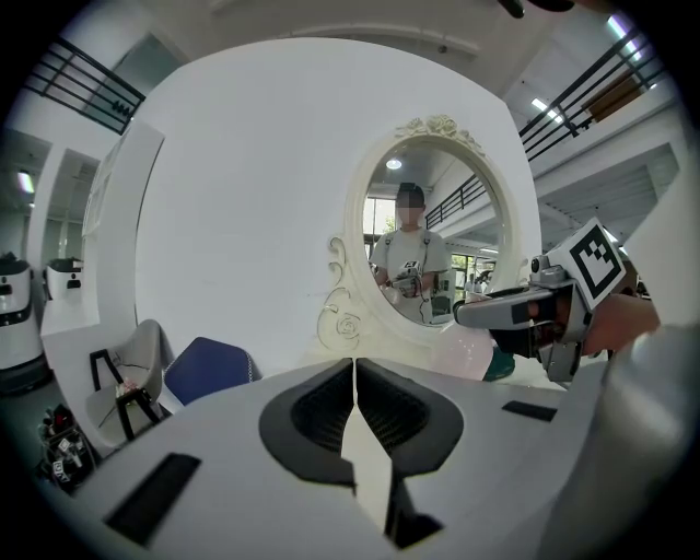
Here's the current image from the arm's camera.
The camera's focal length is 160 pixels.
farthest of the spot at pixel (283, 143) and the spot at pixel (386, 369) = the spot at pixel (283, 143)
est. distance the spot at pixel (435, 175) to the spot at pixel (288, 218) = 45.4 centimetres
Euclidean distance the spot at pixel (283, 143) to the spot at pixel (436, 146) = 48.3 centimetres
